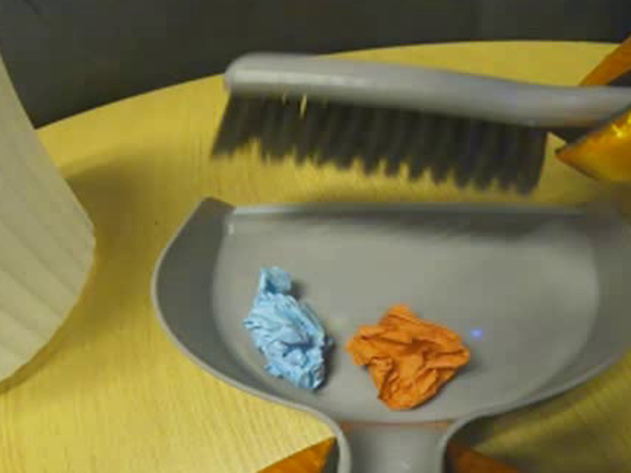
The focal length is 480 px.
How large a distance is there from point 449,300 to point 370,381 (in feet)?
0.19

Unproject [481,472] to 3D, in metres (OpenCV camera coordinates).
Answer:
(0.043, 0.073, 0.105)

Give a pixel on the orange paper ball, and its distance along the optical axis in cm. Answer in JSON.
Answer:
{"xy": [408, 354], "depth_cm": 17.3}

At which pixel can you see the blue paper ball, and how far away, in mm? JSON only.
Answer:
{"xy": [287, 327], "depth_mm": 192}

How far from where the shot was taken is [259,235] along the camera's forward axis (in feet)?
0.81

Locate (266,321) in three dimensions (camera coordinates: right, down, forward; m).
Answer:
(-0.022, 0.041, 0.196)

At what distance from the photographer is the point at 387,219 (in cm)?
23.6

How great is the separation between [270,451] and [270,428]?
1.2 centimetres

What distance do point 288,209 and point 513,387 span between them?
15.1 cm

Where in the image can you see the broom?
(400, 116)

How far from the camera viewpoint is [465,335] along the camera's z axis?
0.18 m

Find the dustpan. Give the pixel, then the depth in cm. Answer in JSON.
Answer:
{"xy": [488, 269], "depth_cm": 20.8}

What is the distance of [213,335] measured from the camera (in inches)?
7.74

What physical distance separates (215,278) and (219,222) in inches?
1.49

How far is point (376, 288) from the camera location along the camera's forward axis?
0.21 m

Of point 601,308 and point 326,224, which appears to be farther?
point 326,224

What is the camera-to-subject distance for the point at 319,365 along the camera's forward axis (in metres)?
0.18

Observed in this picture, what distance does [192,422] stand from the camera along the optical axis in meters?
0.19

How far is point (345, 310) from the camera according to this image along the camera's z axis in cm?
20.6
